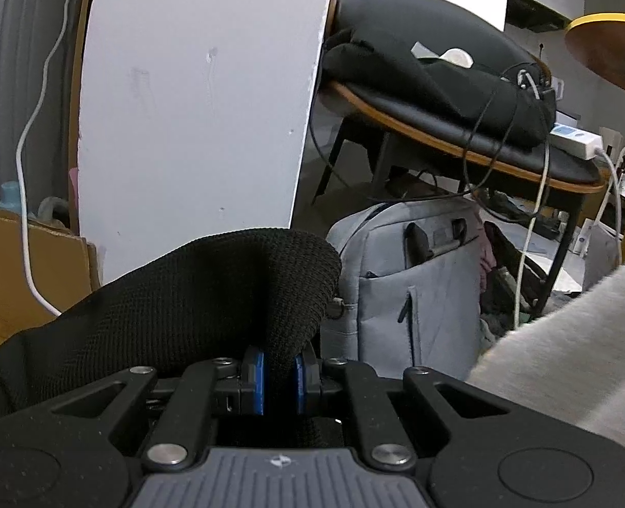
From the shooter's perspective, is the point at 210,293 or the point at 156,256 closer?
the point at 210,293

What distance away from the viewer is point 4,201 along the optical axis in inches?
16.39

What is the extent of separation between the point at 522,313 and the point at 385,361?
0.50m

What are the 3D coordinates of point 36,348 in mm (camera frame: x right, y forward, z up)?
(-113, 126, -40)

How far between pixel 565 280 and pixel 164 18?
1.43 meters

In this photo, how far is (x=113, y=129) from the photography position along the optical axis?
323 mm

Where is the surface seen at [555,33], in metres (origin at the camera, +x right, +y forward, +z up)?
(1.887, 2.132, 1.656)

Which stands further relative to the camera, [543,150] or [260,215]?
[543,150]

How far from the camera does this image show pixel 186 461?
5.1 centimetres

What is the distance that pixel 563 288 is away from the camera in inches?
43.61

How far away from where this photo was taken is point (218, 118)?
323mm

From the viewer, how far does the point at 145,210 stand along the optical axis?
13.98 inches

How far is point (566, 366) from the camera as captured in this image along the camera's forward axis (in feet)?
0.38

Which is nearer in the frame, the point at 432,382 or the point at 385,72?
the point at 432,382

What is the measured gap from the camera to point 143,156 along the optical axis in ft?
1.10

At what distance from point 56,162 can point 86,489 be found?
82.0 cm

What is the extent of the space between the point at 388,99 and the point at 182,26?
245 mm
